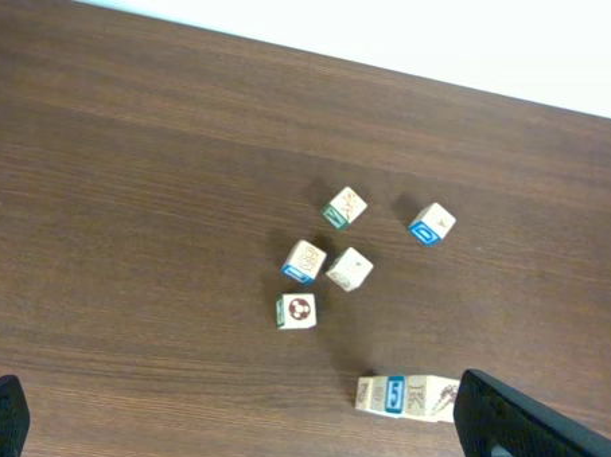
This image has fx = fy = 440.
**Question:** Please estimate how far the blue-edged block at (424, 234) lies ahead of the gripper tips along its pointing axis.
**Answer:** About 36.6 centimetres.

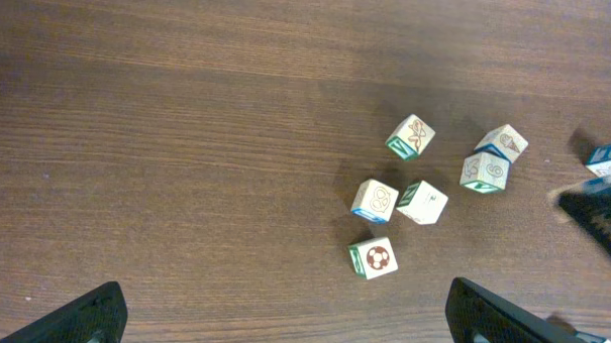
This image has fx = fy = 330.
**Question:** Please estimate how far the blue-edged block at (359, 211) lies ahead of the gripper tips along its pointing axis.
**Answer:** About 19.8 centimetres.

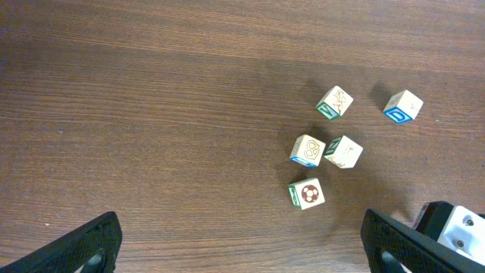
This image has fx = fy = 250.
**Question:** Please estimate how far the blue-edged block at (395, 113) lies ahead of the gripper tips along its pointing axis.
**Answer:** About 25.2 centimetres.

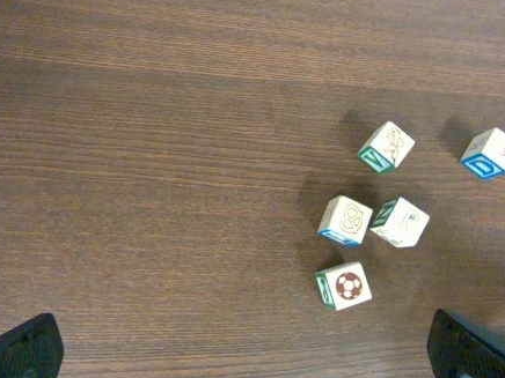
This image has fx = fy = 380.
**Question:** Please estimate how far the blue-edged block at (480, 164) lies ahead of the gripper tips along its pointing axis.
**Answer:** About 25.2 centimetres.

